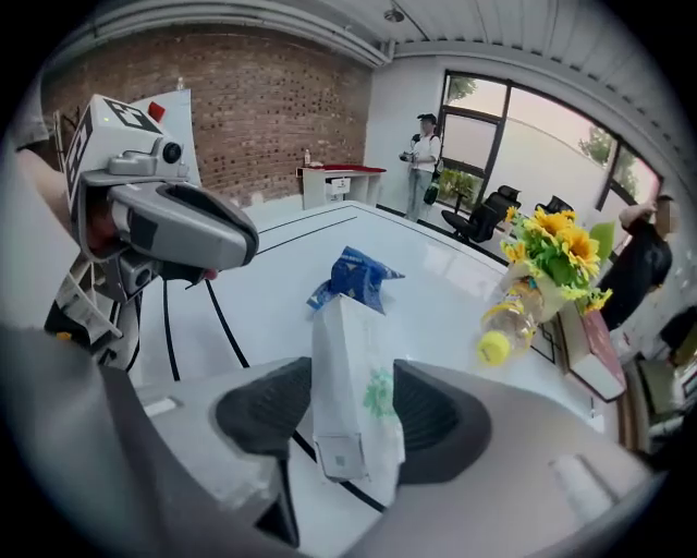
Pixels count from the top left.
Measured in 3D, the distance from the point at (302, 157) to the point at (436, 181) is one hundred eighty-one centimetres.
As for the point at (452, 323) and the point at (384, 186), the farther away is the point at (384, 186).
Looking through the camera, the point at (436, 264) is about thirty centimetres away.
As the crow flies, the point at (436, 264) to the point at (436, 347) is eighteen centimetres.
The point at (436, 347) appears at a camera distance of seventeen centimetres.
Along the camera's viewing axis, the point at (302, 157) is one hundred eighty-six centimetres out.
Measured in 3D, the distance from the point at (452, 323) to the point at (476, 187) is two hundred eighty-seven centimetres.
